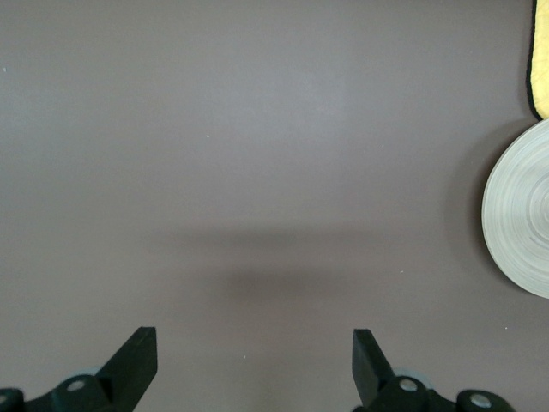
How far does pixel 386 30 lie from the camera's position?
503 millimetres

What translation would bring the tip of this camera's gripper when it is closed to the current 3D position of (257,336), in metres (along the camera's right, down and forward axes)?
(-0.024, 0.161, 0.418)

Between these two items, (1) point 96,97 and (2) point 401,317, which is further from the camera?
(2) point 401,317

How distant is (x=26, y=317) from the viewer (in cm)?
58.9

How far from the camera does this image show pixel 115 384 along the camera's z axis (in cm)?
11.5

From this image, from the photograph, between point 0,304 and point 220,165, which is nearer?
point 220,165

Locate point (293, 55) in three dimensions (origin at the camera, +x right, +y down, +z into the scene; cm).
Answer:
(2.6, -23.9, 51.2)

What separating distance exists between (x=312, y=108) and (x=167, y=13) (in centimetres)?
26.7

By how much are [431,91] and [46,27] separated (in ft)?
2.00

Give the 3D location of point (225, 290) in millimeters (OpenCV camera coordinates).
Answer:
(-89, 138, 570)

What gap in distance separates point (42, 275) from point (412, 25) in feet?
2.41

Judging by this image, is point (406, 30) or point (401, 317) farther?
point (401, 317)

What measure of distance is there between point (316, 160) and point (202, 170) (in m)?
0.18

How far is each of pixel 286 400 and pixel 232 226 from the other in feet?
1.10

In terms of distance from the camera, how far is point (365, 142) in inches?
20.79

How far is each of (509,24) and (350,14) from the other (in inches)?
9.39

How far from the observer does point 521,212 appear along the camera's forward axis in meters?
0.52

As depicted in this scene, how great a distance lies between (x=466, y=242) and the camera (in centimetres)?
54.9

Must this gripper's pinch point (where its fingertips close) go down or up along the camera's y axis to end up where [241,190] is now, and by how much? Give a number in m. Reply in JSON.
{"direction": "up", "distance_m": 0.093}

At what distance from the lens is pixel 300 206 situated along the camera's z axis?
1.788 feet

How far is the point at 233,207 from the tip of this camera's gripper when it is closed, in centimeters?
39.4

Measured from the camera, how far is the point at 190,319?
0.58 metres

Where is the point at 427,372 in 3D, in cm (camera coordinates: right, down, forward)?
(26.7, 28.8, 58.5)

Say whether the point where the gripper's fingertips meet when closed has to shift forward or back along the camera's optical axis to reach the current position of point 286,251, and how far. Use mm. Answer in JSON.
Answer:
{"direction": "forward", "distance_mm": 393}

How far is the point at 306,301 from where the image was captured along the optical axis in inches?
22.43
